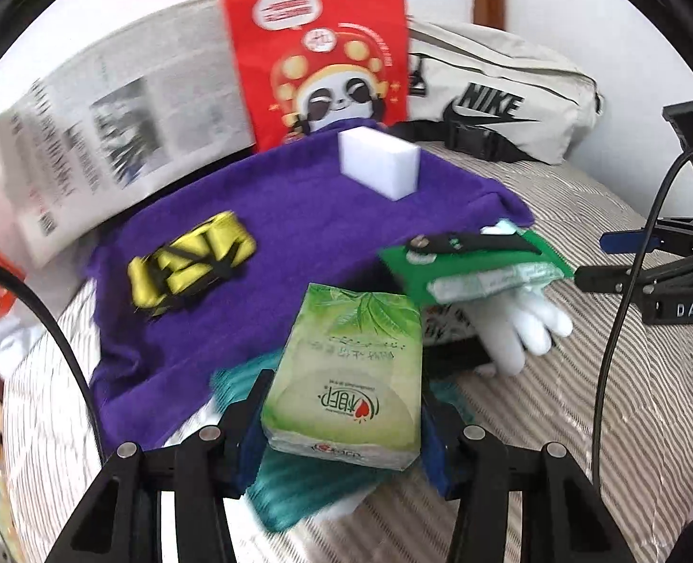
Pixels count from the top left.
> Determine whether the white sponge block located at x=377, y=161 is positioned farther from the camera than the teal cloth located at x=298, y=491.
yes
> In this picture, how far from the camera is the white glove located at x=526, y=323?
Its depth is about 150 mm.
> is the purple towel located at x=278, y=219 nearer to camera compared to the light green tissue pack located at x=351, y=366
no
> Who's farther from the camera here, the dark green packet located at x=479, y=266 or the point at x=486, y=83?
That's the point at x=486, y=83.
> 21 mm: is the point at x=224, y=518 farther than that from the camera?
yes
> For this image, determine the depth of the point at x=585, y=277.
145 mm.
